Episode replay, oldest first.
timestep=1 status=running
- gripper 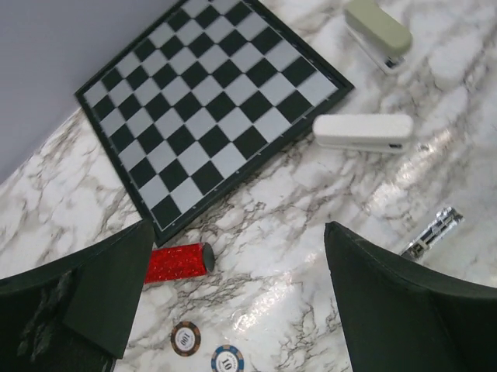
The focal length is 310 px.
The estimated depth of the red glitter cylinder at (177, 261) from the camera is 0.360 m.
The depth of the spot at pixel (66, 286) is 0.079 m.
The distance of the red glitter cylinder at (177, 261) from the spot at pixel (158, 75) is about 0.283 m.
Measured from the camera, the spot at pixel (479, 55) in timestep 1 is 0.349 m away.
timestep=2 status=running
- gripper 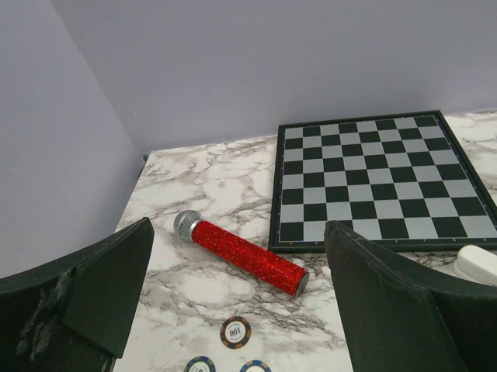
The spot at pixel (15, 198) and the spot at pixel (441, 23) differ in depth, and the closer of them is the spot at pixel (15, 198).
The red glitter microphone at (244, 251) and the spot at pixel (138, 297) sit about 0.301 m from each other.
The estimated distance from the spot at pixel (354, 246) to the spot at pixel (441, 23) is 0.566 m.
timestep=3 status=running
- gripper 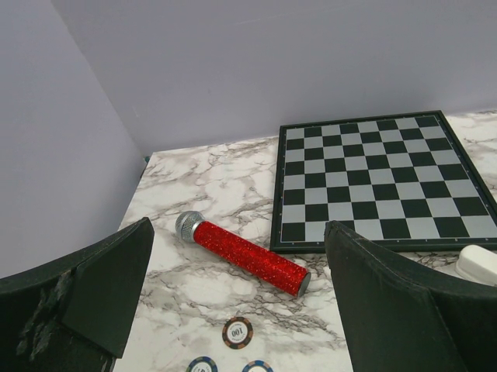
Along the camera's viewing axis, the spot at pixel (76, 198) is 0.522 m out.
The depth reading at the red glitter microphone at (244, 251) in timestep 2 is 0.427 m.
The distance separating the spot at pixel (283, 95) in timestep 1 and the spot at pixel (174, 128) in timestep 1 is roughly 0.158 m.
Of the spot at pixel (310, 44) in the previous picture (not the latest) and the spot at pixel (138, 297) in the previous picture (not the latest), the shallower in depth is the spot at pixel (138, 297) in the previous picture (not the latest).
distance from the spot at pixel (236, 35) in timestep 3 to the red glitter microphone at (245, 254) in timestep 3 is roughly 0.382 m
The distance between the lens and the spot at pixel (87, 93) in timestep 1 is 0.496 m.
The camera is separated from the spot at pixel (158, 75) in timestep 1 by 0.459 m.
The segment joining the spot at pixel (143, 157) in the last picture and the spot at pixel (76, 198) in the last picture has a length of 0.248 m.
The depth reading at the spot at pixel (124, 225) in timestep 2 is 0.564 m.
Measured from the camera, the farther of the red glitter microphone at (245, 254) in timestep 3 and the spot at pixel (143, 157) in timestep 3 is the spot at pixel (143, 157) in timestep 3.
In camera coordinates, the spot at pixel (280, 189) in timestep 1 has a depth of 0.382 m.
